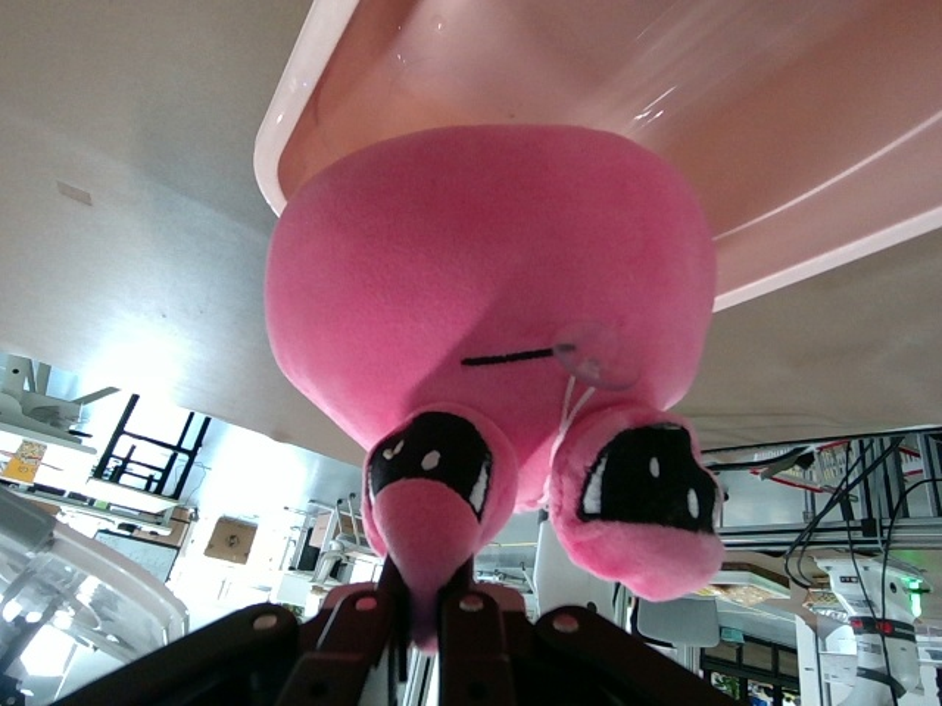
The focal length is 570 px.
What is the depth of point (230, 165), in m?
0.491
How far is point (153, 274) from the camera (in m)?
0.691
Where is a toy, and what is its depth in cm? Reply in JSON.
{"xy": [489, 293], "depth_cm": 18.1}
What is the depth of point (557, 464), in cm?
17.7
